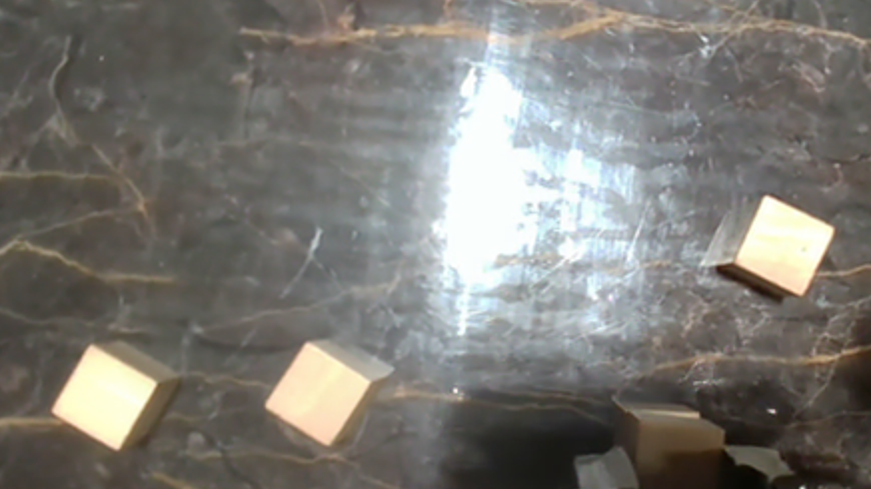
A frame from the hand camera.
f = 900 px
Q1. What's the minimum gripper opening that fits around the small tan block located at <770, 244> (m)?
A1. 0.021

